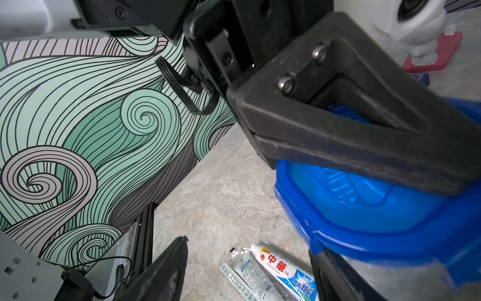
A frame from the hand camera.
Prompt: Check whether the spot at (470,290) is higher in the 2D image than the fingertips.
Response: No

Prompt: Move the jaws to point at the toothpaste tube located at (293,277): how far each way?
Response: Right 5.1cm, then down 11.1cm

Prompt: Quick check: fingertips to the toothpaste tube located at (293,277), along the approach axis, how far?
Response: 4.4cm

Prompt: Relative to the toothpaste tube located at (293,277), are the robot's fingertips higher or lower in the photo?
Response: Higher

